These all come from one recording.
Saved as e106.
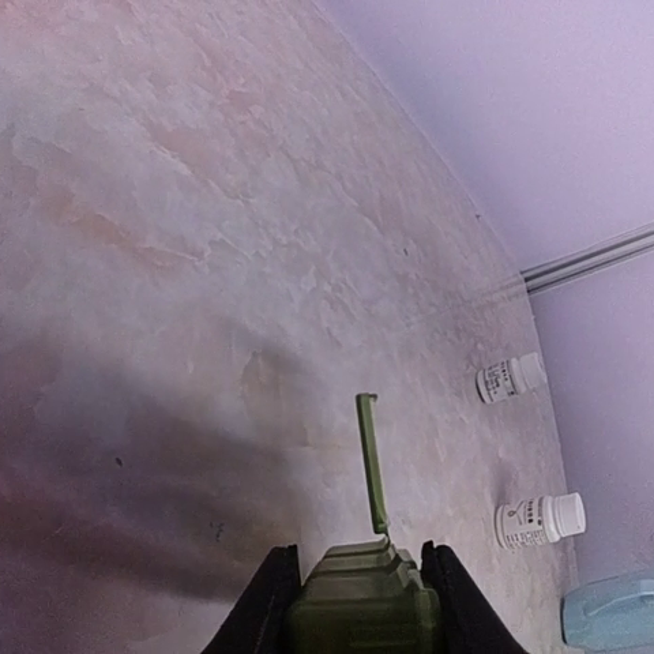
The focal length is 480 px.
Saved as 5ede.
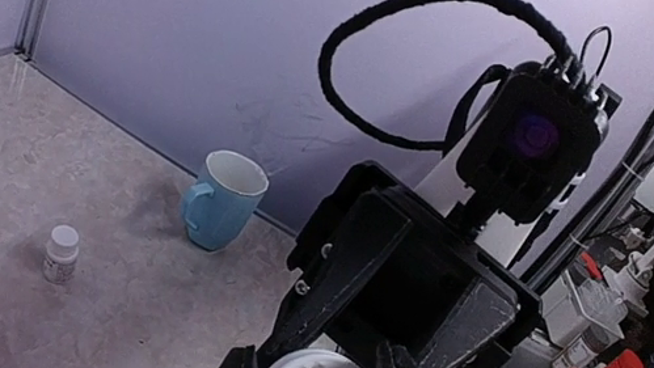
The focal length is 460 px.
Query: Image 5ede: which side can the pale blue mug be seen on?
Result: Left
